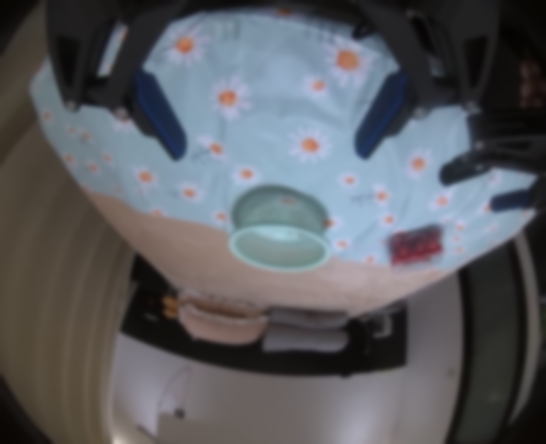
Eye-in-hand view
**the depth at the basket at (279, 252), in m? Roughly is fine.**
approx. 0.52 meters

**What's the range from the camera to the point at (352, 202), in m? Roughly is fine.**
approx. 0.38 meters

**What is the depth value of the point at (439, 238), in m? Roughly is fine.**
approx. 0.39 meters

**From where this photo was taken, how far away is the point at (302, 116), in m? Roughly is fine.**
approx. 0.25 meters

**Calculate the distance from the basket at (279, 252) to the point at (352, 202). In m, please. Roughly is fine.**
approx. 0.23 meters

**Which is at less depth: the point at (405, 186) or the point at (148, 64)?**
the point at (148, 64)

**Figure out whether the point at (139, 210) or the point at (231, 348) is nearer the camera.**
the point at (139, 210)

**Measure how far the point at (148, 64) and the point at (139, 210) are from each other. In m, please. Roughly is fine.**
approx. 0.40 meters

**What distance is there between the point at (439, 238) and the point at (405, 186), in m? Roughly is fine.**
approx. 0.22 meters

